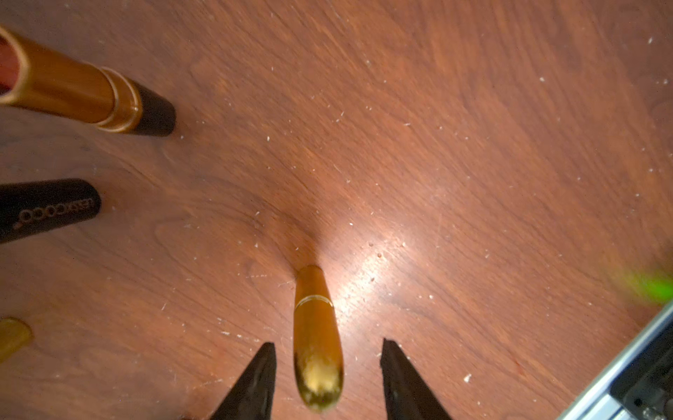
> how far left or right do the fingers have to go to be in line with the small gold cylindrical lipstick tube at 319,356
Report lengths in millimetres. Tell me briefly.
Approximately 4 millimeters left.
